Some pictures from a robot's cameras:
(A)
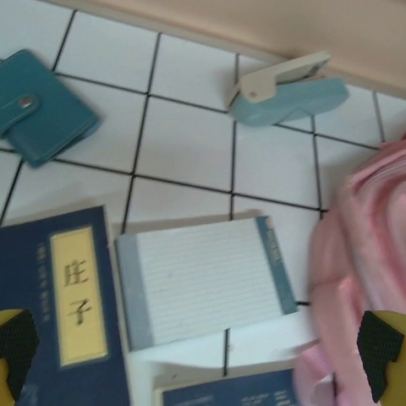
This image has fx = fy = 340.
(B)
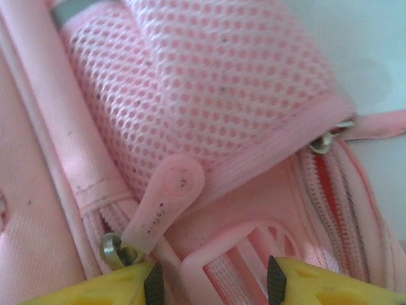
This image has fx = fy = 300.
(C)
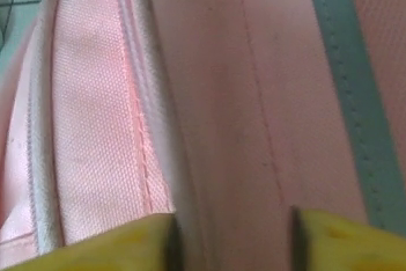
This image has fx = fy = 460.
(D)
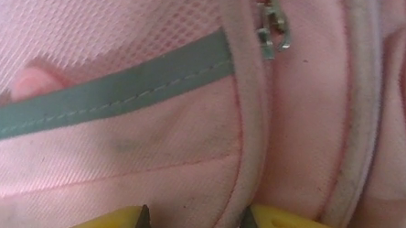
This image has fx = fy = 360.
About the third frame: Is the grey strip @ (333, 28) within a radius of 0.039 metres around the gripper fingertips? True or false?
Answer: false
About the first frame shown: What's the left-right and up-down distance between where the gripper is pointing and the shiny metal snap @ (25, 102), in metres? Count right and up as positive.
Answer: -0.153, 0.022
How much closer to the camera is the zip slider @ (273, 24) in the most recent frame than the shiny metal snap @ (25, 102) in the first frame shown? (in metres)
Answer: 0.209
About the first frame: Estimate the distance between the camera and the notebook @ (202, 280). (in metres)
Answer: 0.291
